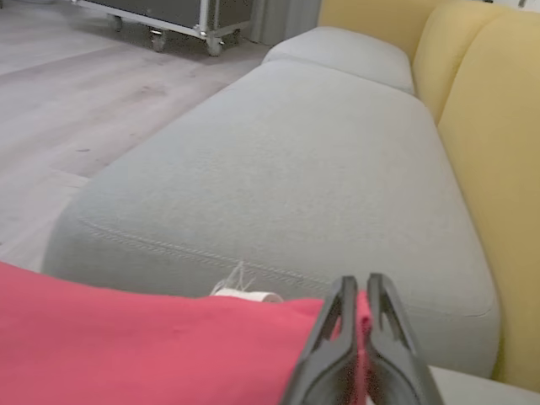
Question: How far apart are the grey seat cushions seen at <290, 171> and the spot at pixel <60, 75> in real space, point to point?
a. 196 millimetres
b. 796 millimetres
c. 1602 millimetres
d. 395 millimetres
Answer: c

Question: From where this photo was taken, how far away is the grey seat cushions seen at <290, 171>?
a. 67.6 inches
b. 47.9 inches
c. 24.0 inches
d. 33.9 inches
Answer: c

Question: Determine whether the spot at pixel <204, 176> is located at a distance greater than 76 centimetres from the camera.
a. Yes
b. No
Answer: b

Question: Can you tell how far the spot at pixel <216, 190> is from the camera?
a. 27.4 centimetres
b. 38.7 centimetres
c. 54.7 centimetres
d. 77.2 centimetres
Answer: c

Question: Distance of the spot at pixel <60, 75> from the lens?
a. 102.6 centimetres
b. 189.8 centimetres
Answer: b

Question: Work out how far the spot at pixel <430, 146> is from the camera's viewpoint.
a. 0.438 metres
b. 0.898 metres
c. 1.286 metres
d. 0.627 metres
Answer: b

